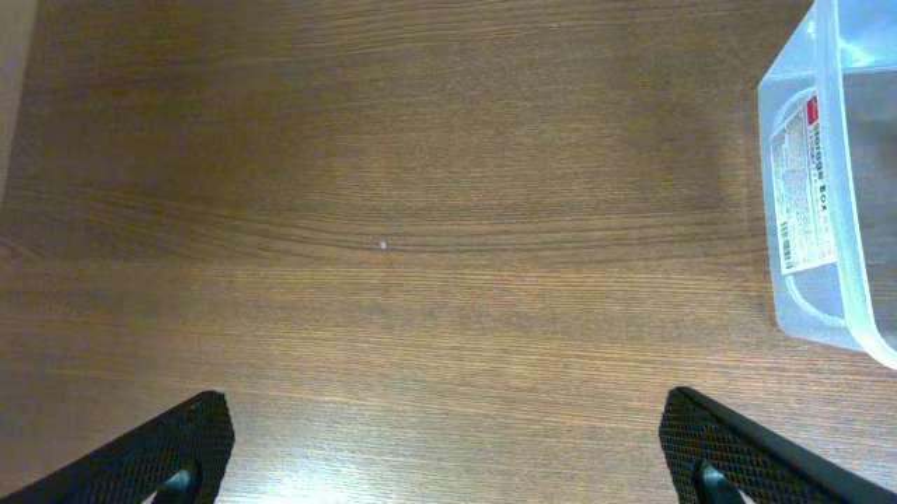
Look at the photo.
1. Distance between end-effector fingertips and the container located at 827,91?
216 mm.
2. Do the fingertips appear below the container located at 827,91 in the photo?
Yes.
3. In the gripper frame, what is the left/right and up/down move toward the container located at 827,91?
163 mm right / 49 mm up.
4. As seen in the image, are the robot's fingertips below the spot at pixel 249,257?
Yes.
